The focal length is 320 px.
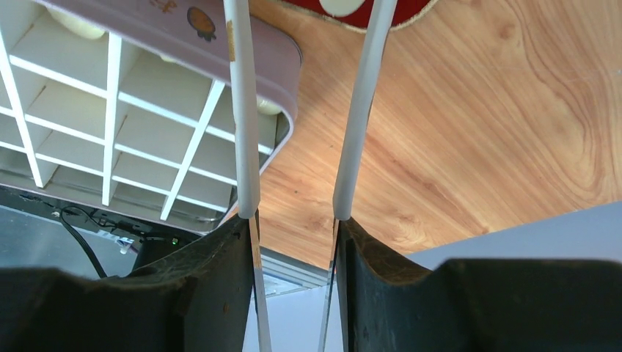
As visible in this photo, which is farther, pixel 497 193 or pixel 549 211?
pixel 549 211

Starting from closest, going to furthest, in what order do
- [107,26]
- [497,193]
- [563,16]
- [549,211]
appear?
[107,26] < [563,16] < [497,193] < [549,211]

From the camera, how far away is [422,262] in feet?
1.548

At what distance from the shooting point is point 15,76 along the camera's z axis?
15.5 cm

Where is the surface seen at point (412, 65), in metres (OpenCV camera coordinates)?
(0.066, -0.068, 0.196)

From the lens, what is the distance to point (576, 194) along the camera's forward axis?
308 millimetres

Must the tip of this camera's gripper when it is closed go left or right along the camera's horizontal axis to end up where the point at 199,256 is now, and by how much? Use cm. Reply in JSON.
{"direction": "left", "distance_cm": 2.4}

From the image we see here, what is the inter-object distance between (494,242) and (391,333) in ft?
1.400

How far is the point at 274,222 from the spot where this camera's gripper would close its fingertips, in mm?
250

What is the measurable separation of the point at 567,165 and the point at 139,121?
34.2 centimetres

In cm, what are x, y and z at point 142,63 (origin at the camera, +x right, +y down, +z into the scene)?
(-8.8, -5.9, 16.8)

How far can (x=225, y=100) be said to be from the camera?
0.605ft

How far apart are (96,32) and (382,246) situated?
174 mm

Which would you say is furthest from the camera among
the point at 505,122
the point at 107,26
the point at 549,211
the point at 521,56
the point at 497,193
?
the point at 549,211

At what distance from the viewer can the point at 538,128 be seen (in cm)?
23.6

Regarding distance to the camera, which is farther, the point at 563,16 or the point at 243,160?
the point at 563,16

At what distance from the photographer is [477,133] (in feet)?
0.799

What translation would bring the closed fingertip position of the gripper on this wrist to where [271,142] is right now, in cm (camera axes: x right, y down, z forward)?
(-1.6, -3.7, 4.4)

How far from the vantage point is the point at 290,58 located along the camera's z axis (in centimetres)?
17.6

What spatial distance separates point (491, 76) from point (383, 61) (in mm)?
71

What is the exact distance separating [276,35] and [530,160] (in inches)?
9.39

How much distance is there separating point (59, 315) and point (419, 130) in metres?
0.243

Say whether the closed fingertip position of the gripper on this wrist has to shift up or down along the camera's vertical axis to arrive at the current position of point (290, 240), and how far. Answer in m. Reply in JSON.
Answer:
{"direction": "down", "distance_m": 0.074}

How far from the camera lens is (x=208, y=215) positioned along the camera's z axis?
288 mm

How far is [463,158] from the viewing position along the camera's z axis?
269mm

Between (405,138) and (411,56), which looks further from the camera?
(405,138)

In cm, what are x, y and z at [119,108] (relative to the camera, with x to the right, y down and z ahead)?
(-10.5, -3.7, 17.5)
